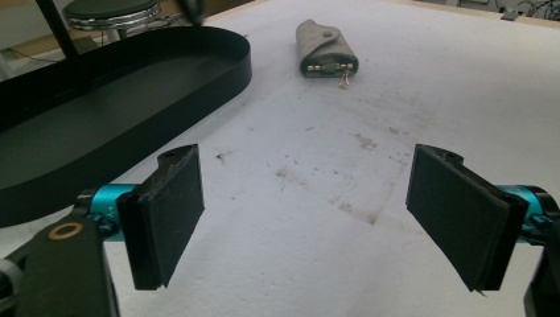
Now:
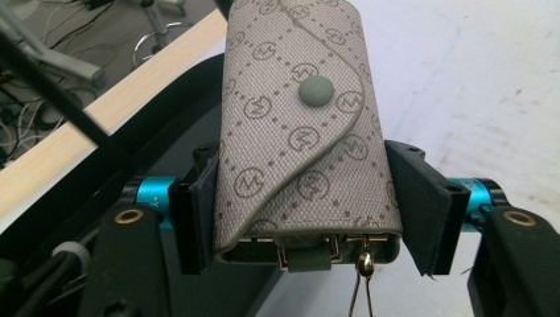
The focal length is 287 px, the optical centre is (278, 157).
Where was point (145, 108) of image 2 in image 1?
[107, 48]
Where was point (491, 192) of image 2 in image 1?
on the gripper
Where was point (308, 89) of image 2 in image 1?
out of view
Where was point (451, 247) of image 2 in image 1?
on the gripper
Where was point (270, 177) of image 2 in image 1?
out of view
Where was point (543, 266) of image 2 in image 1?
on the gripper
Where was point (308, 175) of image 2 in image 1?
out of view
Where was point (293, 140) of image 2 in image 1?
out of view
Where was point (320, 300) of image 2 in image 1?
[205, 141]
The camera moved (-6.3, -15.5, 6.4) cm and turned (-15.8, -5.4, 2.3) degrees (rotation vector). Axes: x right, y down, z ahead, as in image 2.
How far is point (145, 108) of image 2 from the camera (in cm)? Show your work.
Same point in image 1: (107, 48)
Lens distortion: small
Without the rotation = (107, 48) rotated by (15.8, 5.4, -2.3) degrees = (113, -39)
Parallax in y = -39 - 108 = -147 px
Pixels from centre = -39 - 157 = -196 px
Depth = (focal length * move down - pixels from centre * move ahead) / parallax = (287 * (-15.5) - (-196) * 6.4) / (-147) = (-4448.5 - (-1254.4)) / (-147) = -3194.1 / (-147) = 21.7 cm
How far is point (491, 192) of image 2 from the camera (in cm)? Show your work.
Same point in image 1: it moves with the camera, so can't triangulate
Depth: about 6.8 cm
